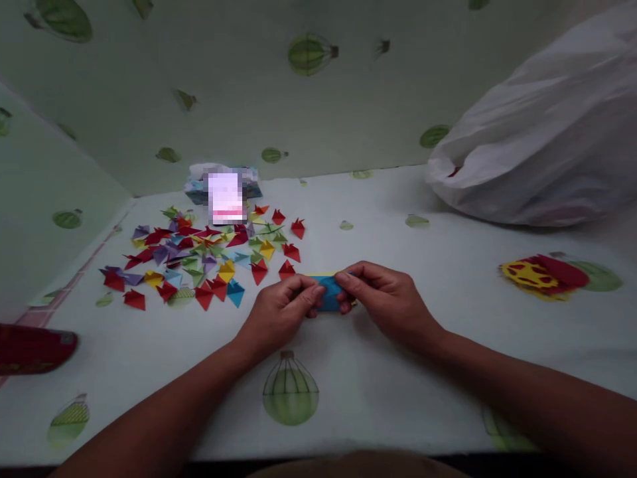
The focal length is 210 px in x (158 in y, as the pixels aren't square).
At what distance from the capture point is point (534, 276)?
34.1 centimetres

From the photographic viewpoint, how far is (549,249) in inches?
15.25

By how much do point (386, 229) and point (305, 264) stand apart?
186 mm

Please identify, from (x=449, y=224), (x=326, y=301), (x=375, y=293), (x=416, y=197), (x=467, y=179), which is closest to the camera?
(x=375, y=293)

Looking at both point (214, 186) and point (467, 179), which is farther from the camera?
point (214, 186)

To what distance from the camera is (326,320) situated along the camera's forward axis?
11.29 inches

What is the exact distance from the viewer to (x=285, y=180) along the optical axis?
0.56 m

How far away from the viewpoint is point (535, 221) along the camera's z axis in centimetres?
39.3

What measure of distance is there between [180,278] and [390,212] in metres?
0.44

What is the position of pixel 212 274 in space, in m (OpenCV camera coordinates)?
(-0.188, 0.083, 0.339)

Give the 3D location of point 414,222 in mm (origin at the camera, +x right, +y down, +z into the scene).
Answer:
(182, -40, 434)

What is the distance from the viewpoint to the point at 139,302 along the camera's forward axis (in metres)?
0.30

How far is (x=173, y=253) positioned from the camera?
0.36 metres

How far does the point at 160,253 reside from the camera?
1.171ft

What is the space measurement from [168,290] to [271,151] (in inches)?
18.19

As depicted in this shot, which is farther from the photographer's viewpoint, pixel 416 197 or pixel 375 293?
pixel 416 197

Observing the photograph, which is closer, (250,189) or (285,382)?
(285,382)

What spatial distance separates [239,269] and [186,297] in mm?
102

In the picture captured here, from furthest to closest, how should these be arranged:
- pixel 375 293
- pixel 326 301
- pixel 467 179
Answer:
pixel 467 179
pixel 326 301
pixel 375 293

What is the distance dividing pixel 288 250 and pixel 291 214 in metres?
0.13

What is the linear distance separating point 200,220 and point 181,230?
0.176ft

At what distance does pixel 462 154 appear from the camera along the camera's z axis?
1.238ft

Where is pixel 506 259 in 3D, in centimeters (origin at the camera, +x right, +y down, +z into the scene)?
(28.9, 4.3, 36.9)
